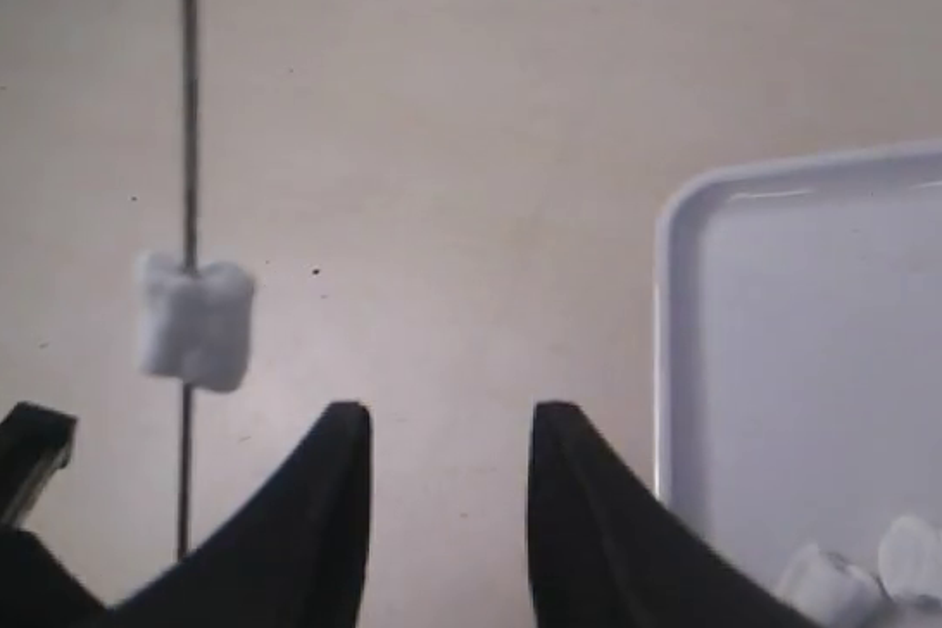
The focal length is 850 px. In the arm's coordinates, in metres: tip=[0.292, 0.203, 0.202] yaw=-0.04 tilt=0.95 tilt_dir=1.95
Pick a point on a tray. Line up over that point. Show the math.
Tray: at (832, 290)
Spot straight below the gripper: (758, 596)
Offset right in the picture ≈ 0.043 m
Offset up in the picture ≈ 0.109 m
Picture right, in the arm's axes = (cos(yaw), sin(yaw)) = (cos(-0.04), sin(-0.04)) = (0.999, -0.040)
Picture up, in the arm's axes = (-sin(yaw), cos(yaw)) = (0.040, 0.999)
Move = offset right × picture right + offset up × picture up = 0.043 × (0.999, -0.040) + 0.109 × (0.040, 0.999) = (0.047, 0.107) m
Target = tip + move = (0.292, 0.203) + (0.047, 0.107) = (0.339, 0.310) m
Distance to move = √(0.047² + 0.107²) = 0.117 m
Already lined up (within 0.02 m)? 0.117 ≥ 0.02, so no
